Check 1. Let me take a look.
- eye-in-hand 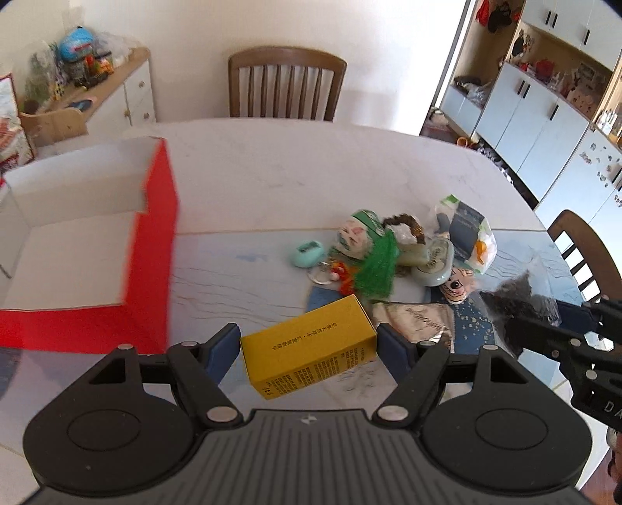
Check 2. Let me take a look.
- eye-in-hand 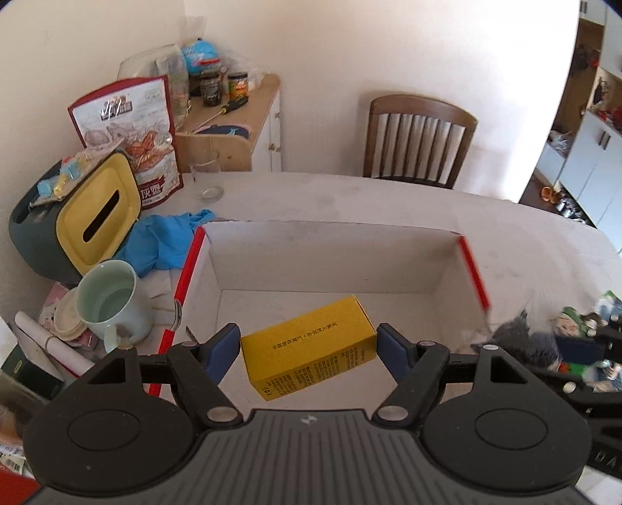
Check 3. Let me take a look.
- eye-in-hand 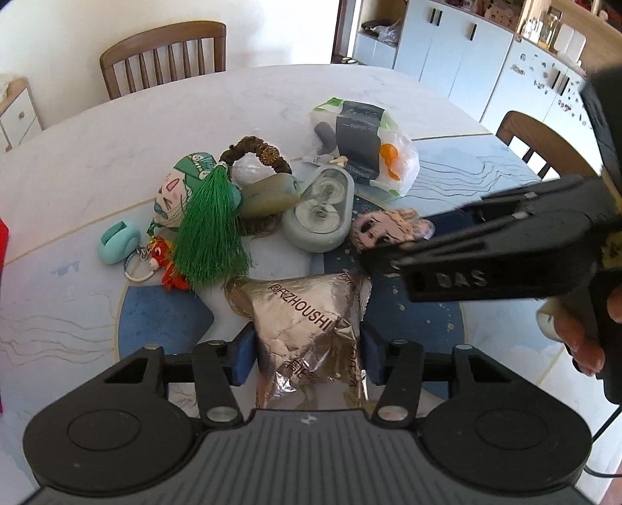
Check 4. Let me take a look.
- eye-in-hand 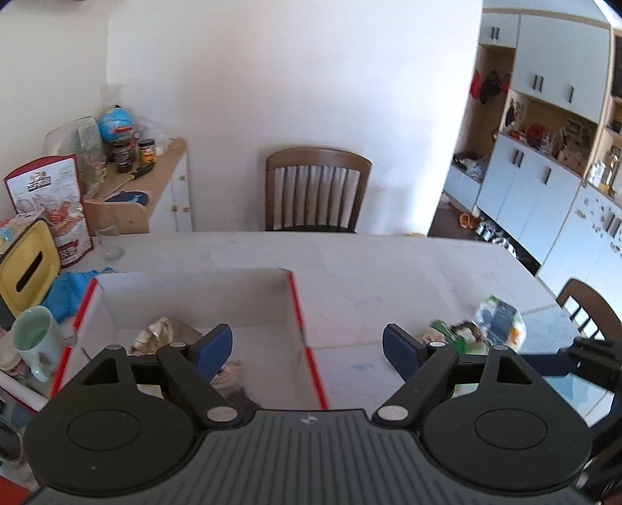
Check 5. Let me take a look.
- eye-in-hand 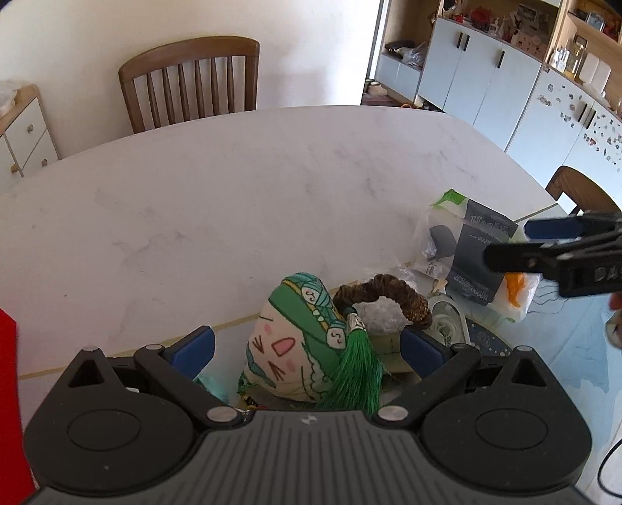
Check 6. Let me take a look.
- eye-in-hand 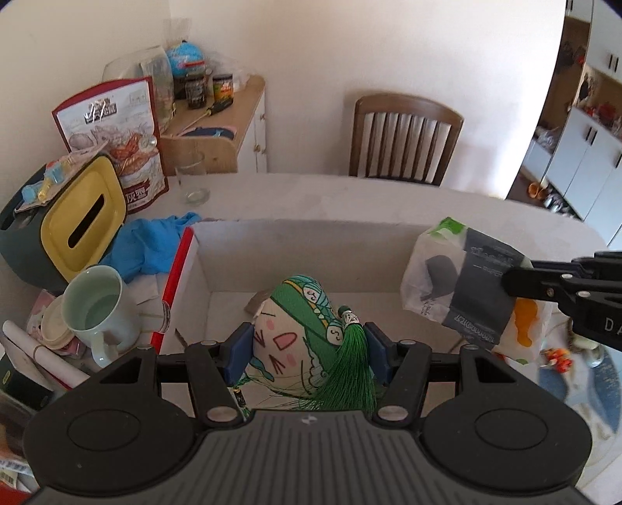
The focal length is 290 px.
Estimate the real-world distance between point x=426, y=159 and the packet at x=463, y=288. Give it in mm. around 1104 mm
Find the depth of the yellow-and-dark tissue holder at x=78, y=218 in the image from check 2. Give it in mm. around 278 mm
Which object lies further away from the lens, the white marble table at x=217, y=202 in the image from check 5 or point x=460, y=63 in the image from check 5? point x=460, y=63 in the image from check 5
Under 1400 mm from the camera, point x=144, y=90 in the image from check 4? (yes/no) yes
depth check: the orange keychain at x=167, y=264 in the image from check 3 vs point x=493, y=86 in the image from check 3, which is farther point x=493, y=86 in the image from check 3
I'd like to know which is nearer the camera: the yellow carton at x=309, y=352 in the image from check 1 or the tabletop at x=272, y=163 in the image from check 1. the yellow carton
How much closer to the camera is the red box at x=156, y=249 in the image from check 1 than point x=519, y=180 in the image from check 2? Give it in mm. 941 mm
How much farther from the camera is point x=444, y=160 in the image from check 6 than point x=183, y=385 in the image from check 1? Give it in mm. 998 mm
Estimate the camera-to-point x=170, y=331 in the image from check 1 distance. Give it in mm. around 263 mm
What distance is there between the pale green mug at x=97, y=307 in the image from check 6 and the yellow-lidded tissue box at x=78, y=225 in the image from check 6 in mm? around 110 mm
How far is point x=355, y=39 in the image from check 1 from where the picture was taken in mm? around 923 mm
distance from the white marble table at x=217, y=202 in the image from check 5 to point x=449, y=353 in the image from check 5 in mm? around 223 mm
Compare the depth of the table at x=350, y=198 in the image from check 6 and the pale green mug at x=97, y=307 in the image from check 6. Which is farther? the table
